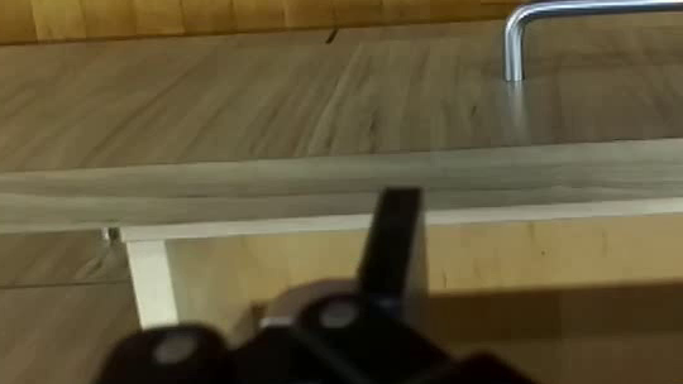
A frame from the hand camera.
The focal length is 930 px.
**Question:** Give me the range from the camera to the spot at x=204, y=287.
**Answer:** The camera is 372 millimeters from the spot at x=204, y=287.

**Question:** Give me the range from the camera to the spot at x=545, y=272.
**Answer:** The camera is 403 millimeters from the spot at x=545, y=272.

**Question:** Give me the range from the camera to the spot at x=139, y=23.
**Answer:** The camera is 1098 millimeters from the spot at x=139, y=23.

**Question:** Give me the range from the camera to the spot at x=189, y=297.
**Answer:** The camera is 355 millimeters from the spot at x=189, y=297.

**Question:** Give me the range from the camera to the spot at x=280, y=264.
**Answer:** The camera is 410 millimeters from the spot at x=280, y=264.

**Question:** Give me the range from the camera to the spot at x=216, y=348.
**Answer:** The camera is 115 millimeters from the spot at x=216, y=348.

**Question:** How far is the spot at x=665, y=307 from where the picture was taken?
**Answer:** About 400 millimeters.

